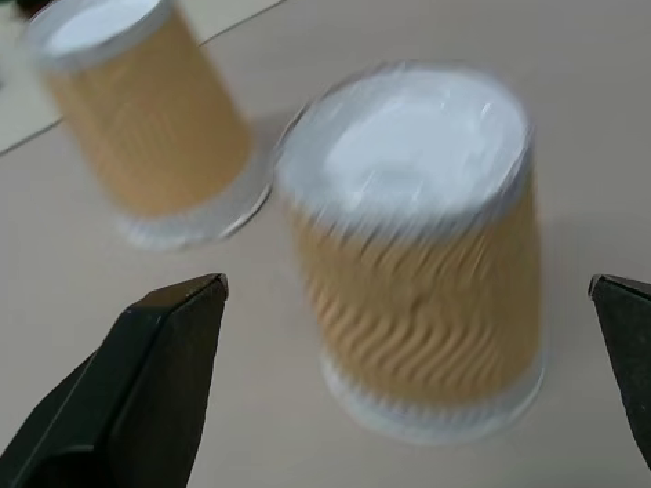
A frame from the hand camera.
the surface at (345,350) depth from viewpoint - 15.6 cm
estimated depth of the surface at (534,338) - 15.8 cm
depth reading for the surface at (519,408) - 15.9 cm
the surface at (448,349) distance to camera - 13.9 cm
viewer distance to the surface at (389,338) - 13.9 cm
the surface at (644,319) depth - 8.4 cm
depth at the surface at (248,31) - 35.4 cm
